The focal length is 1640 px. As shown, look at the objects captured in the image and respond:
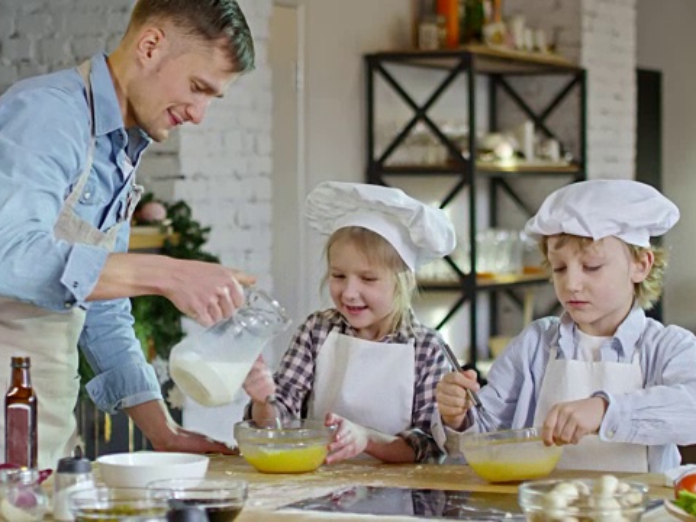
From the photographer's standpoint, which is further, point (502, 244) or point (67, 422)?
point (502, 244)

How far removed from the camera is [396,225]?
136 inches

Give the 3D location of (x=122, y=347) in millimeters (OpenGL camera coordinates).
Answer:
(-440, -168, -3195)

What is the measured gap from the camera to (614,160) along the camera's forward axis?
9.03m

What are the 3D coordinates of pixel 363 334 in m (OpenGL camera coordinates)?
(0.03, -0.16, -3.53)

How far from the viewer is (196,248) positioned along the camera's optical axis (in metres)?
5.73

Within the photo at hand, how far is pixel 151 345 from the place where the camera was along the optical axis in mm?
5562

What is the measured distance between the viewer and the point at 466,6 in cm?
796

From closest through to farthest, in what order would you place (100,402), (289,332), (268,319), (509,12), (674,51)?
1. (268,319)
2. (100,402)
3. (289,332)
4. (509,12)
5. (674,51)

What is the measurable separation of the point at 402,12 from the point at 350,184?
4515 millimetres

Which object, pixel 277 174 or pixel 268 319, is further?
pixel 277 174

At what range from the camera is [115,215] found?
9.91ft

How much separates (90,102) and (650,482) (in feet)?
3.84

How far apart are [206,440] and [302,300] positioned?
3839 mm

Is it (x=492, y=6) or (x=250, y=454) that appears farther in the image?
(x=492, y=6)

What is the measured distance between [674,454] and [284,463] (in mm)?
791

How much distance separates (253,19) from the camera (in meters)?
6.20

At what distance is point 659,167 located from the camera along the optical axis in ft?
33.9

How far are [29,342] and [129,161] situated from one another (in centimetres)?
40

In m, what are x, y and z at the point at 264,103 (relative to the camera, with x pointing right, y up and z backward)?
(-0.32, 0.61, -6.32)

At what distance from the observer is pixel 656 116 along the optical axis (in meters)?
10.4

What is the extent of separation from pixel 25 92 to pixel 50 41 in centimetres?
341

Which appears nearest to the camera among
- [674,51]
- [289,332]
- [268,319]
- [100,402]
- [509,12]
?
[268,319]
